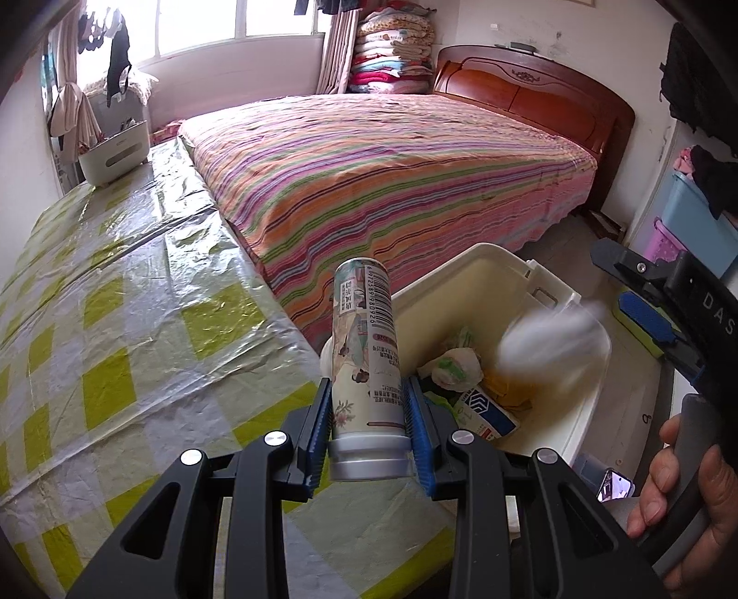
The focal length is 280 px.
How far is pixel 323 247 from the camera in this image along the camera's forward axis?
0.355 meters

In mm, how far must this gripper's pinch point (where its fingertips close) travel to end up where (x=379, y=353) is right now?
26

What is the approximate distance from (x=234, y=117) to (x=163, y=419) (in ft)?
3.589

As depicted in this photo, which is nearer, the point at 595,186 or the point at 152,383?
the point at 152,383

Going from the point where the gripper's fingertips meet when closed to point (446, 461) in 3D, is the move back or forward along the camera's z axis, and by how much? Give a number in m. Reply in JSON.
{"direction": "back", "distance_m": 0.057}

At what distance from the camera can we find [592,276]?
3.558 ft

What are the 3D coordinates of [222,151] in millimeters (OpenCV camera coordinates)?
(-324, -357, 491)

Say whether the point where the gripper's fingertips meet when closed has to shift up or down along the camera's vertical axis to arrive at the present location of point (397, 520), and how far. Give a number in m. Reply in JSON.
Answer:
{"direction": "down", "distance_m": 0.066}

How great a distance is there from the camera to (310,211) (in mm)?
327

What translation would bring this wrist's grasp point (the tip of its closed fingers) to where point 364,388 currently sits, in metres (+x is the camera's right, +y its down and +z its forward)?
(-0.002, -0.007, -0.027)

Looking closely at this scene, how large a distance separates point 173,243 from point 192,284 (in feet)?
0.291

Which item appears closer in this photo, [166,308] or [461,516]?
[461,516]

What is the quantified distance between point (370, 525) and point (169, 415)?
0.429 feet

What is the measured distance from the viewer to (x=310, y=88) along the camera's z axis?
2.157 meters

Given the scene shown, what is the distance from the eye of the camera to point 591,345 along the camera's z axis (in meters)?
0.208

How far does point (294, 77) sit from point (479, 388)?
3.062 m

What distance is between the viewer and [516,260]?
0.813 feet

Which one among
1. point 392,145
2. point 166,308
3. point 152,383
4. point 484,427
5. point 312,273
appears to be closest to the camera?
point 152,383

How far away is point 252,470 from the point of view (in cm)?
6.3

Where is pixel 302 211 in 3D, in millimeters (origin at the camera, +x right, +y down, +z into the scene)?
(-81, -124, 322)

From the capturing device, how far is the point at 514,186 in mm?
635

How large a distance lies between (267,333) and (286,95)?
2.985 metres

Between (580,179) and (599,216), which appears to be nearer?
(580,179)

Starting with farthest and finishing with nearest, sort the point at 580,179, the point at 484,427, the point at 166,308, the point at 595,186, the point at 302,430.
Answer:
the point at 595,186, the point at 580,179, the point at 484,427, the point at 166,308, the point at 302,430

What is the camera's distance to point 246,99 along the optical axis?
189.5 cm

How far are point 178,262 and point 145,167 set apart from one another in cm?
53.5

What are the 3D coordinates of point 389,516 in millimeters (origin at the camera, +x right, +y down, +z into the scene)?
(10, 99, 112)
